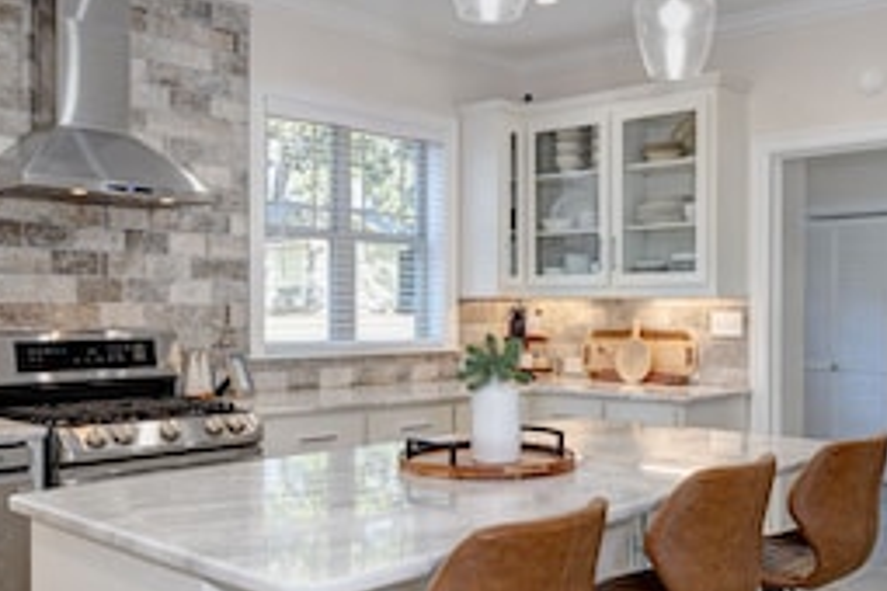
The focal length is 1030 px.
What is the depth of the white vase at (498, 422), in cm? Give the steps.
Edge pixels: (495, 380), (495, 465)
True size ≈ 20.0 cm
Apparent size = 465 − 380 = 85 px
Distance = focal length × true size ÷ apparent size = 1030 × 20.0 ÷ 85 = 242.4 cm
